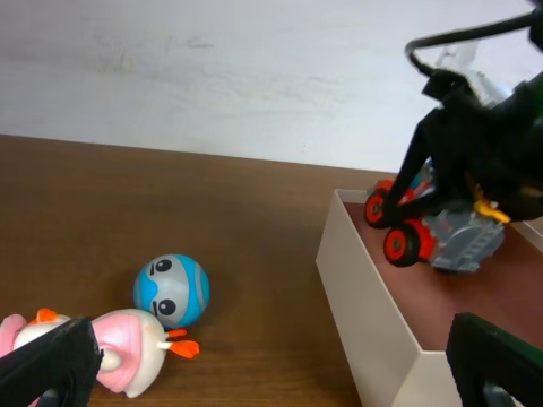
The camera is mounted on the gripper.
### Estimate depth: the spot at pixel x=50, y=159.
About 0.525 m.

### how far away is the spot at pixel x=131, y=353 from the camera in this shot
About 0.233 m.

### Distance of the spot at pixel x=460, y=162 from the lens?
About 0.232 m.

